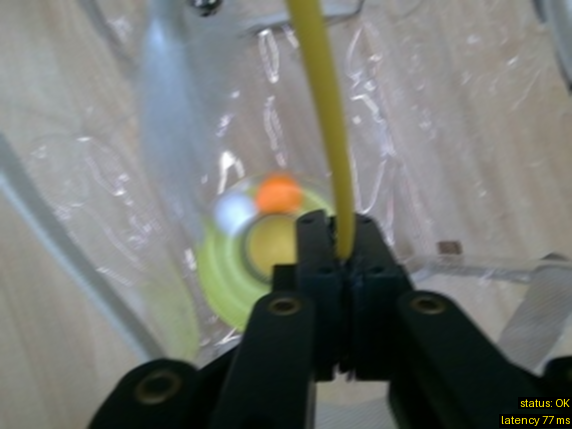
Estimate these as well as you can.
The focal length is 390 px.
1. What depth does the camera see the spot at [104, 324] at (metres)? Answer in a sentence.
It's about 0.300m away.
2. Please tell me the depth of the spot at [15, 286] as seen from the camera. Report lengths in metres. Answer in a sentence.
Its depth is about 0.293m.
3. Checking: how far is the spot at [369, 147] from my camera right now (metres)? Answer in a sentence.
It's 0.332m away.
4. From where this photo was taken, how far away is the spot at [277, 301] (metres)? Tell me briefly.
Approximately 0.075m.
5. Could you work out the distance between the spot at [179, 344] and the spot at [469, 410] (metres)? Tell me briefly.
Roughly 0.288m in a straight line.
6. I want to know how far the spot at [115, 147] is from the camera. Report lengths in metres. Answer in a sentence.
The depth is 0.309m.
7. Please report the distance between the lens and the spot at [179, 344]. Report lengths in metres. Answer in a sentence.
It's 0.305m away.
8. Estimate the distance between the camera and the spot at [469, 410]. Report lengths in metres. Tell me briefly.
Depth: 0.048m.
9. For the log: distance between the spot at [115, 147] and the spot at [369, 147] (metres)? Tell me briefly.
Around 0.206m, point to point.
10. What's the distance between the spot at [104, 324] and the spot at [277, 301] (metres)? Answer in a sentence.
They're about 0.271m apart.
